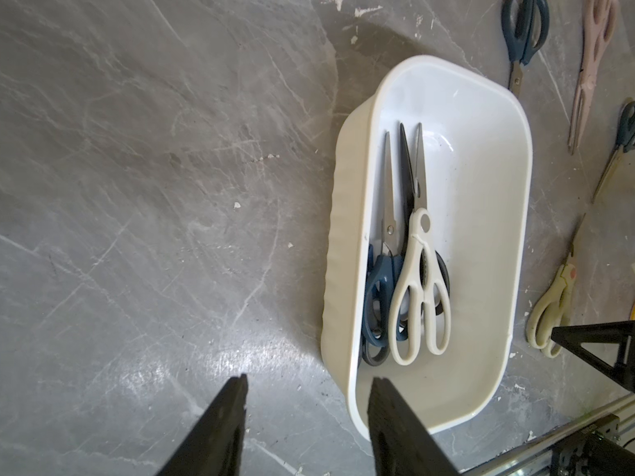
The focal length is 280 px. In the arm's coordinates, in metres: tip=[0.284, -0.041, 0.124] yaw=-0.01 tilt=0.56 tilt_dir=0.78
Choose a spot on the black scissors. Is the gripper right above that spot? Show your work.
Black scissors: at (519, 34)
Going straight down, the gripper lands at: (240, 298)
Gap right in the picture ~ 0.302 m
Gap up in the picture ~ 0.237 m
Picture right, in the arm's axes = (cos(yaw), sin(yaw)) = (cos(-0.01), sin(-0.01)) = (1.000, -0.010)
Picture up, in the arm's axes = (-sin(yaw), cos(yaw)) = (0.010, 1.000)
Move = gap right * picture right + gap up * picture up = 0.302 * (1.000, -0.010) + 0.237 * (0.010, 1.000) = (0.304, 0.234) m
New position = tip + move = (0.284, -0.041) + (0.304, 0.234) = (0.588, 0.193) m
Length of the move = sqrt(0.304**2 + 0.234**2) = 0.384 m
Lined up (within 0.02 m)? 0.384 >= 0.02, so no
